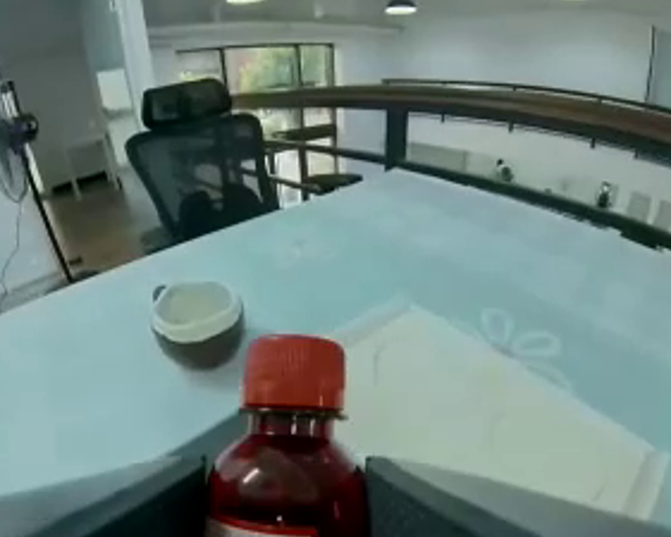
<question>what is distance between the white cup at (197, 321) and the spot at pixel (428, 20)
In cm, please. No need to be exact. Spell it out.</question>
<answer>seven hundred fifty-eight centimetres</answer>
<question>what is distance between the spot at pixel (392, 454) and the spot at pixel (392, 316)
In cm, please. No need to be exact. Spell it out.</question>
<answer>thirteen centimetres</answer>
<question>what is distance between the spot at pixel (3, 471) and the spot at pixel (395, 201)
In cm, please. No need to be exact. Spell it out.</question>
<answer>eighty centimetres</answer>
<question>what is distance between the spot at pixel (294, 72) and the spot at pixel (5, 273)
In cm, please. No need to be exact. Spell it out.</question>
<answer>six hundred centimetres</answer>
<question>Which is closer: the white cup at (197, 321), the spot at pixel (294, 72)?</question>
<answer>the white cup at (197, 321)</answer>
<question>Quick one: depth of the spot at pixel (3, 471) in cm? No need to be exact. Spell it out.</question>
<answer>twenty-three centimetres</answer>
